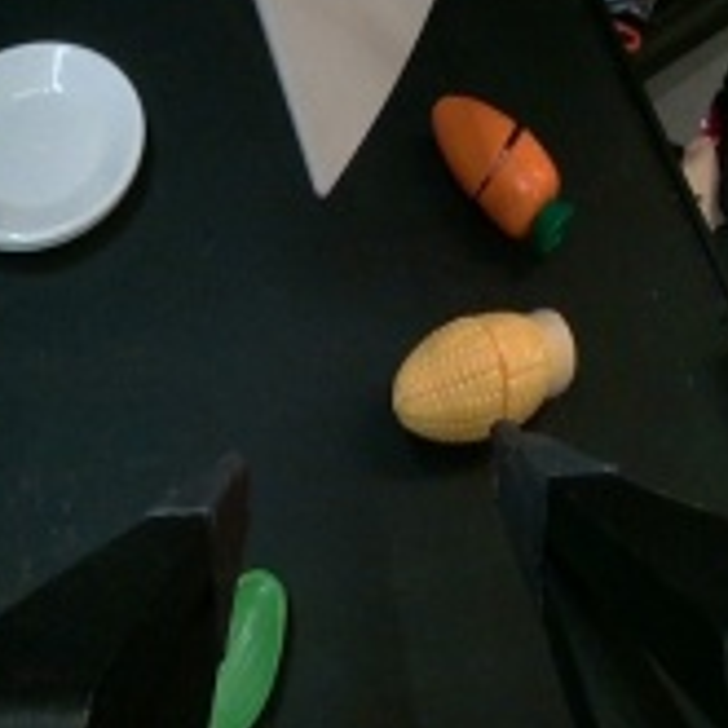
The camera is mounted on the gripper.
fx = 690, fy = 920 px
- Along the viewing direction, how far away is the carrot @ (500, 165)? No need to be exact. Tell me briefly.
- Roughly 34 cm from the viewpoint.
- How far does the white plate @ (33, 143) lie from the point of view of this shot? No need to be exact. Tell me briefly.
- Somewhere near 34 cm.
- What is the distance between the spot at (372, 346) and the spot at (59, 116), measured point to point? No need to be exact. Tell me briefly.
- About 18 cm, straight-line.
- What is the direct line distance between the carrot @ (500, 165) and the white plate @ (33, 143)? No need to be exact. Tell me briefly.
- Roughly 23 cm.
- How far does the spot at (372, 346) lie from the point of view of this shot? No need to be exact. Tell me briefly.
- I'd say 32 cm.
